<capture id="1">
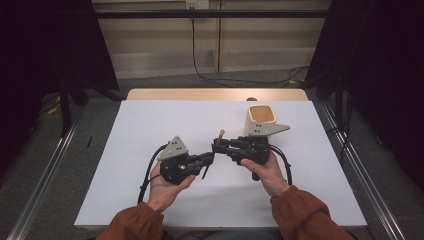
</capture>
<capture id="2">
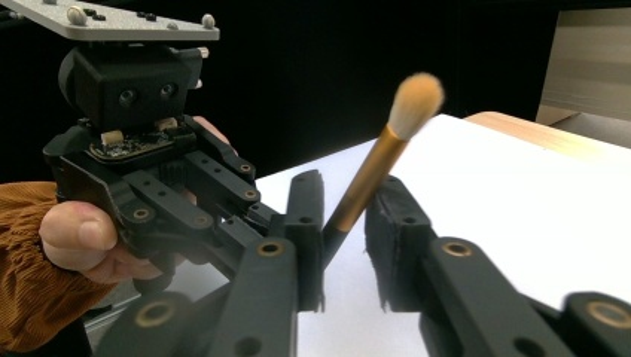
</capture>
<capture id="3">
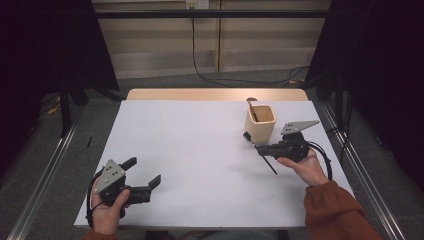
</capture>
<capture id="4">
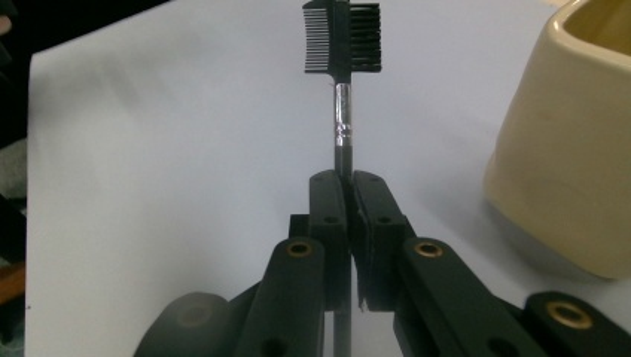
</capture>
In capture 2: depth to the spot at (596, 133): 1.47 m
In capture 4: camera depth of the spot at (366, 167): 0.23 m
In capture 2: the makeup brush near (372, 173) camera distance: 0.08 m
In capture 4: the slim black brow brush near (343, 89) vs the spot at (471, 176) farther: the spot at (471, 176)
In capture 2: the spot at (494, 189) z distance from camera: 0.36 m
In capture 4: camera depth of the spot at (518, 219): 0.17 m
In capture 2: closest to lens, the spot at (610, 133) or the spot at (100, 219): the spot at (100, 219)
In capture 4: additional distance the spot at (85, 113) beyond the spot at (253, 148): 0.07 m
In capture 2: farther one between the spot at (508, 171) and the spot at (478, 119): the spot at (478, 119)
